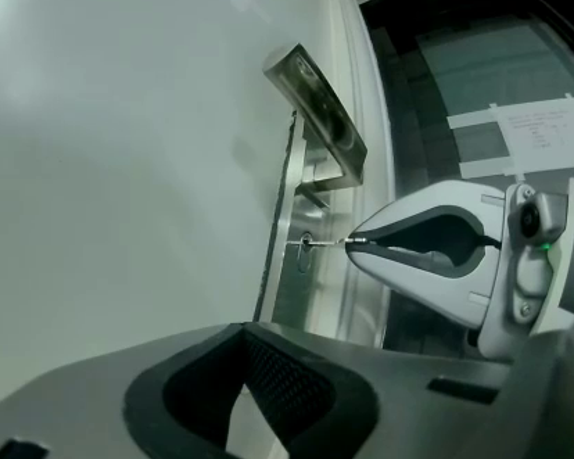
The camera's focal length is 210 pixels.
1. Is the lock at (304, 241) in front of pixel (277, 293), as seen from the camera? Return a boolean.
False
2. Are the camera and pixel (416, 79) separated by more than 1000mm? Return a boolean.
False
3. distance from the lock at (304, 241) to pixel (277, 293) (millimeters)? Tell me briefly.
Approximately 51mm.
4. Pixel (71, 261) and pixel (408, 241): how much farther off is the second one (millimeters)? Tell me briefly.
Something like 87mm.
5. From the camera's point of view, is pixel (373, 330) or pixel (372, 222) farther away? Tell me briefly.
I think pixel (373, 330).
